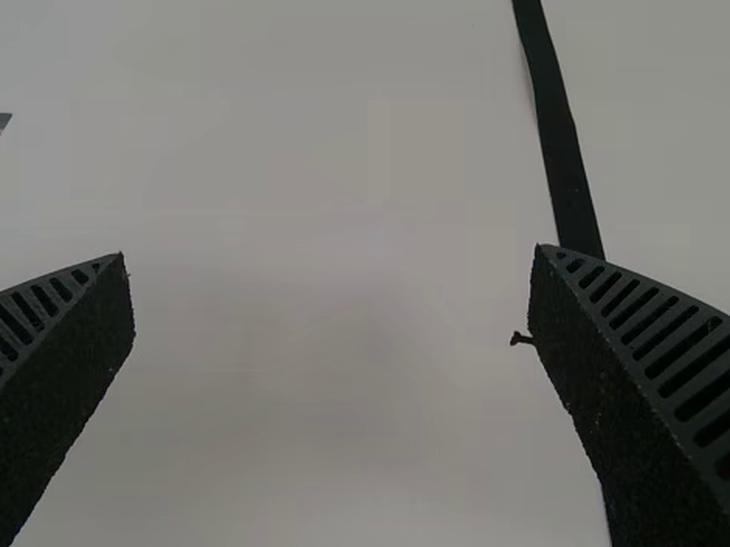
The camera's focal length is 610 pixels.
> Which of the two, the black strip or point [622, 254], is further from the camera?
black strip
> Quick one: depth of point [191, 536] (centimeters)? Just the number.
24.5
